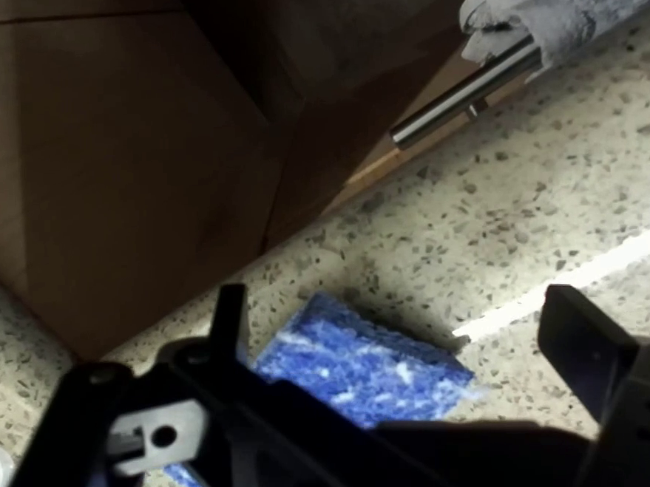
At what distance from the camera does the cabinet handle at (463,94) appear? 24.1 centimetres
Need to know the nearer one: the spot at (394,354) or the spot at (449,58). the spot at (394,354)
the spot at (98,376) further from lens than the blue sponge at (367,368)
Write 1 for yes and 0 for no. 0
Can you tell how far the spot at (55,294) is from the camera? 26.3 centimetres
